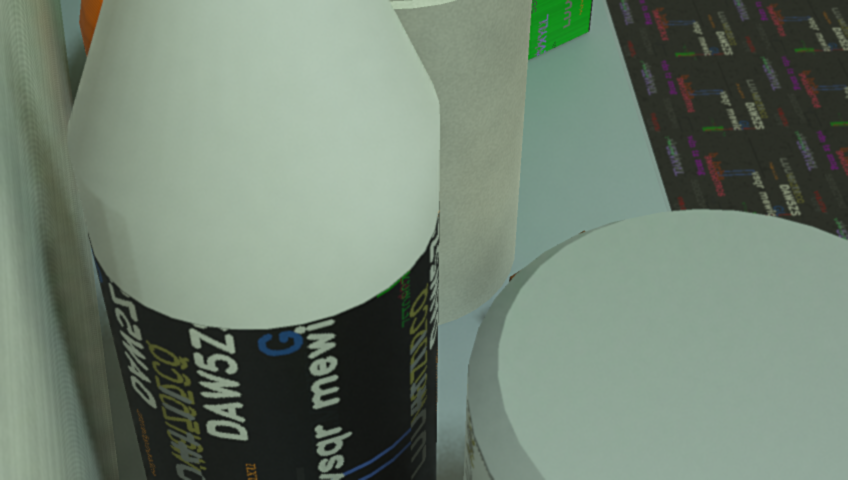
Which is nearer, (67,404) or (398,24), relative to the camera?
(398,24)

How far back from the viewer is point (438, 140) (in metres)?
0.19

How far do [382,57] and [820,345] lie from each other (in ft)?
0.23

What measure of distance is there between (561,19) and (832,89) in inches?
65.23

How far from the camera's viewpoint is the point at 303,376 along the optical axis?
0.19m

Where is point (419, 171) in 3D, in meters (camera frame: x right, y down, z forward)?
(-0.001, -0.010, 0.182)

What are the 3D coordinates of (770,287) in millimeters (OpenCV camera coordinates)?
(50, 7, 183)

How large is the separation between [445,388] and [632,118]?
0.406 ft

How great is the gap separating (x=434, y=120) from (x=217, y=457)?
6.5cm

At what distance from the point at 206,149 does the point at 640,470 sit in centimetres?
6.9

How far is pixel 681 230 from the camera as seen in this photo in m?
0.19

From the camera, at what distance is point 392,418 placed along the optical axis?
210 millimetres

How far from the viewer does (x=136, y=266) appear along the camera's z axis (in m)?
0.18

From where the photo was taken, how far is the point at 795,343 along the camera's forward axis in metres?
0.17

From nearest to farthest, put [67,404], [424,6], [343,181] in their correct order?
[343,181], [67,404], [424,6]

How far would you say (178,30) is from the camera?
6.38 inches

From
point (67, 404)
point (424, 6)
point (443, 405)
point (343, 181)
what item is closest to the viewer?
point (343, 181)

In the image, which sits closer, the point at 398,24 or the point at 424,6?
the point at 398,24

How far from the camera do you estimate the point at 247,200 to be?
169 millimetres

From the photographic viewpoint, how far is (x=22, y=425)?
0.488 ft

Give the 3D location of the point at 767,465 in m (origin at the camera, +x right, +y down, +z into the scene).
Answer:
(0.043, 0.028, 0.160)

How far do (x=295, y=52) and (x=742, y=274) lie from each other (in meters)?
0.07

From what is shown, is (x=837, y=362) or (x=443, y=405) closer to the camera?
(x=837, y=362)
